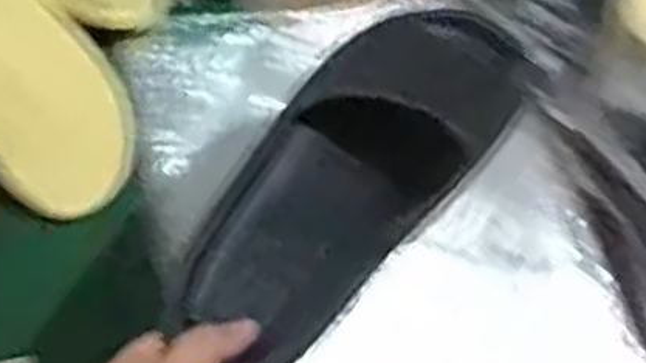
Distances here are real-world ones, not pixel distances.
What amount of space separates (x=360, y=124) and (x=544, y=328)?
0.861 feet

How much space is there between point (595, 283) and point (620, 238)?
0.037m

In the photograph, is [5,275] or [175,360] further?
[5,275]

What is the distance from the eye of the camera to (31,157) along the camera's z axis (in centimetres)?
70.5

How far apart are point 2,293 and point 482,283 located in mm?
354

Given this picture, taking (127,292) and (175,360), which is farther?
(127,292)

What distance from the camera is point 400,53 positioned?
23.27 inches

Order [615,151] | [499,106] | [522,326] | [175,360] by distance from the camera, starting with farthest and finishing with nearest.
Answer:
1. [522,326]
2. [615,151]
3. [499,106]
4. [175,360]

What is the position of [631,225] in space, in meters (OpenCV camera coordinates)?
(0.219, 0.031, 0.738)

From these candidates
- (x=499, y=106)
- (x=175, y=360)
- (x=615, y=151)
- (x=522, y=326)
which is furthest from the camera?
(x=522, y=326)

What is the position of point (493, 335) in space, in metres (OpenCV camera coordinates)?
(0.124, 0.113, 0.749)

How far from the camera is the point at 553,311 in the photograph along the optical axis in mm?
748

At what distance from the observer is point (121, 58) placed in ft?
2.407

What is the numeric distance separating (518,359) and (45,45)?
1.340ft

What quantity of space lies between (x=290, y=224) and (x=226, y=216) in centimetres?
3.4

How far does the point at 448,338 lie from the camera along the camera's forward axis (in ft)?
2.451

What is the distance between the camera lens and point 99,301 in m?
0.705

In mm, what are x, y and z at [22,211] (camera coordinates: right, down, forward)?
(-221, 23, 715)

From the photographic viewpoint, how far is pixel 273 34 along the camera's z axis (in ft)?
2.510

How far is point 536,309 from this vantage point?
750 millimetres

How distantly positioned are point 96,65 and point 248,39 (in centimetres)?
12.3

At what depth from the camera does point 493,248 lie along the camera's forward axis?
0.759 m

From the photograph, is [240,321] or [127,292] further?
[127,292]
